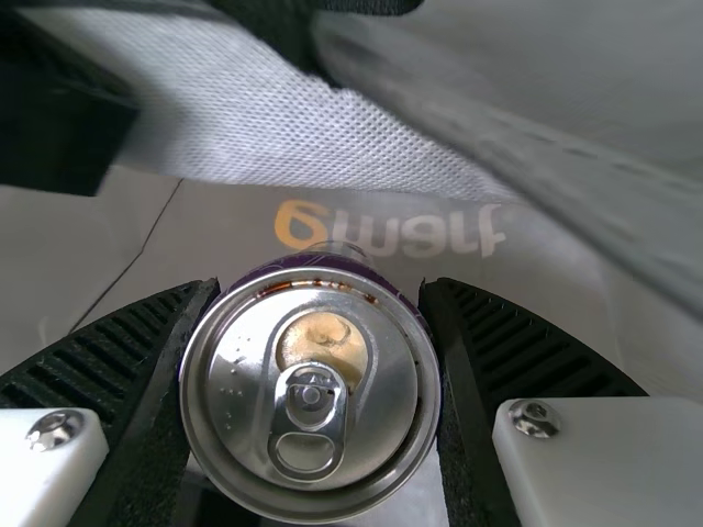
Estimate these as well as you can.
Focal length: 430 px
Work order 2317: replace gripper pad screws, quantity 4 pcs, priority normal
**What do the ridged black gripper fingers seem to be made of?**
They look like they are made of black plastic or rubber.

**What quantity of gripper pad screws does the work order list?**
4 pcs

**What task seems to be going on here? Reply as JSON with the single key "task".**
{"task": "gripping a drink can inside or next to a grey bag"}

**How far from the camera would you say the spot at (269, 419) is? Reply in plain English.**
Looks like 9.0 centimeters.

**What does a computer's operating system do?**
It manages the hardware and lets other programs run on the computer.

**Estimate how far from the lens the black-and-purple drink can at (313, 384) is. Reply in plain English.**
Maybe 8.7 centimeters.

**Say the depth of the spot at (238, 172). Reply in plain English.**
It's 10.1 centimeters away.

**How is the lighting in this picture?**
Dim and soft, with greyish tones

